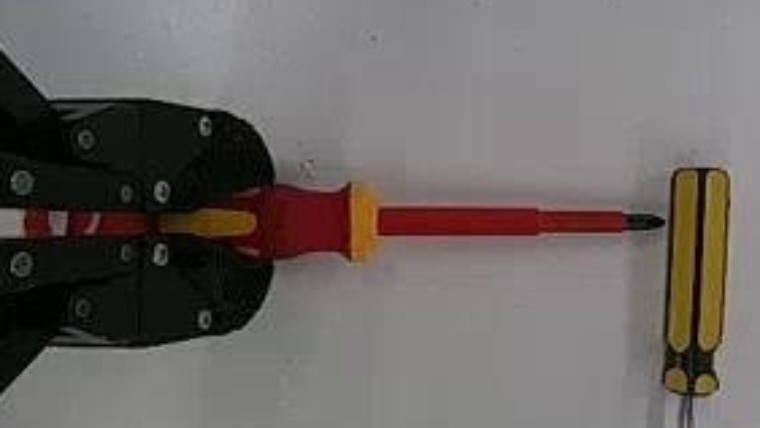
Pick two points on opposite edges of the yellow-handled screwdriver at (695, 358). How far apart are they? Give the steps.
Physical span ≈ 1.4 cm
Opposite edges: (666, 357), (712, 359)
Apparent span = √((712 − 666)² + (359 − 357)²) = 46 px
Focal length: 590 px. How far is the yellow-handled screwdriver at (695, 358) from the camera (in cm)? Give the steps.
Depth = focal length × physical span / apparent span = 590 × 1.4 / 46 = 18.0 cm
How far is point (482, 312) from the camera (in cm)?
19.8
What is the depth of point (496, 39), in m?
0.199
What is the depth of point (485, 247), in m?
0.198
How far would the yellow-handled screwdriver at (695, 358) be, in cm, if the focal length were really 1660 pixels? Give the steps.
Depth = focal length × physical span / apparent span = 1660 × 1.4 / 46 = 50.5 cm
